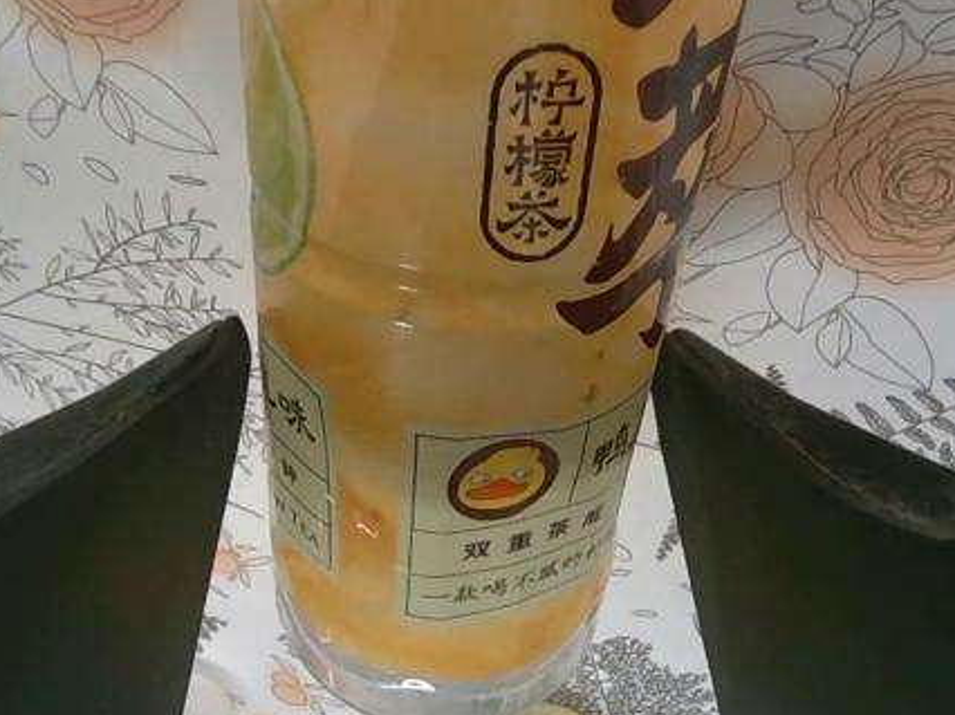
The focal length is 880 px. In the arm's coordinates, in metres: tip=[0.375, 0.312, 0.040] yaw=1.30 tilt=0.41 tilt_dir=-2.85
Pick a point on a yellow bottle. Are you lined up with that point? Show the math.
Yellow bottle: at (476, 32)
Where the gripper would land: (446, 342)
Offset right in the image: about 0.012 m
Offset up in the image: about 0.066 m
Image right, in the arm's axes = (cos(yaw), sin(yaw)) = (cos(1.30), sin(1.30)) = (0.267, 0.964)
Image up, in the arm's axes = (-sin(yaw), cos(yaw)) = (-0.964, 0.267)
Move = offset right * image right + offset up * image up = 0.012 * (0.267, 0.964) + 0.066 * (-0.964, 0.267) = (-0.060, 0.029) m
New position = tip + move = (0.375, 0.312) + (-0.060, 0.029) = (0.315, 0.341) m
Distance to move = sqrt((-0.060)^2 + 0.029^2) = 0.067 m
Lined up (within 0.02 m)? 0.067 >= 0.02, so no
